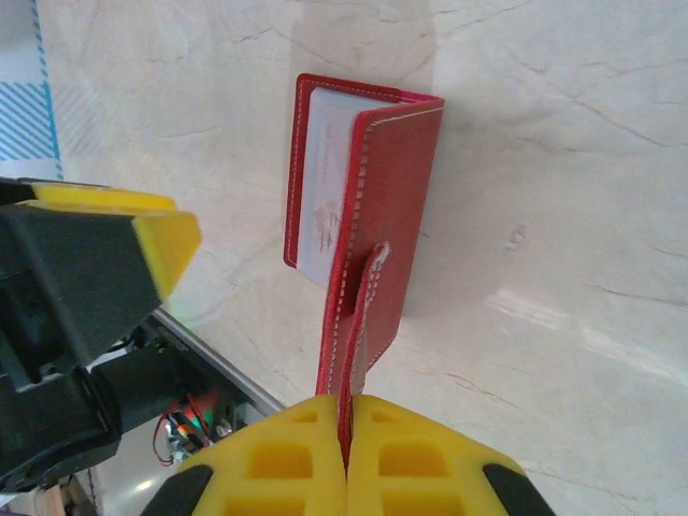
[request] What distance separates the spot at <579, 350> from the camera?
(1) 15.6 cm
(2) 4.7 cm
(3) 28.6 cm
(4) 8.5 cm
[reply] (1)
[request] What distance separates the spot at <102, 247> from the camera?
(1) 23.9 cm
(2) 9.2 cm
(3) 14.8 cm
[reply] (3)
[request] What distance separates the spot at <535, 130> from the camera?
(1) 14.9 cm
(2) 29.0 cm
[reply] (1)
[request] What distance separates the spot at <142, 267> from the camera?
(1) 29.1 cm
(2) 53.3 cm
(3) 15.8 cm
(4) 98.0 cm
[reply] (3)
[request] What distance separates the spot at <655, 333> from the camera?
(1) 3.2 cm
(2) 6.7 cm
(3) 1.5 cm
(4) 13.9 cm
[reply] (4)
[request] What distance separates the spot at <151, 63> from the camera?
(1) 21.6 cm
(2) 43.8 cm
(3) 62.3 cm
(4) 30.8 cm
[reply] (4)
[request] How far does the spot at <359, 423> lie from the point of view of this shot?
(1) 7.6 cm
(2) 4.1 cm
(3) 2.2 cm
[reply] (1)
